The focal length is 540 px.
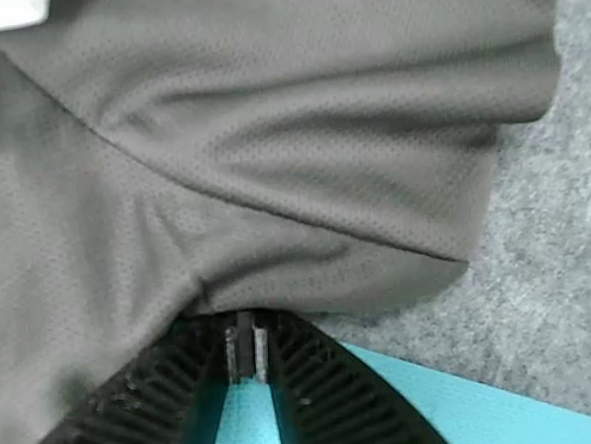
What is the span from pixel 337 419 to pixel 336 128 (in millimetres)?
66

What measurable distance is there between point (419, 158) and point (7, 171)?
0.101m

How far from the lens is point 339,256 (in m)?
0.141

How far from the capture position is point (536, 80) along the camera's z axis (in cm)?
13.4

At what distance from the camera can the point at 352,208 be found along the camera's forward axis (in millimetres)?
136

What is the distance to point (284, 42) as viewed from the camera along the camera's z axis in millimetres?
129

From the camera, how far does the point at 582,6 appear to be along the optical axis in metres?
0.122

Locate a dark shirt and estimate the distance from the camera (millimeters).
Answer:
[263,157], 132 millimeters

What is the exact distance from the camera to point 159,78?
12.9 centimetres

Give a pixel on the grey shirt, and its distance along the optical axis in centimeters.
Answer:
[263,121], 12.9 centimeters

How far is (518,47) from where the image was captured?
0.448ft

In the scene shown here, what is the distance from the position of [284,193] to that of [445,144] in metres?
0.043

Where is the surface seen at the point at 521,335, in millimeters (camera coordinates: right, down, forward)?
(53, 27, 131)

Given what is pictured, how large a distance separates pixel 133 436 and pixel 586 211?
109mm

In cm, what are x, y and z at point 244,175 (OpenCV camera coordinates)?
(-1.2, -1.1, 13.3)

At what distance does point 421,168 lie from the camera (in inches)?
5.44
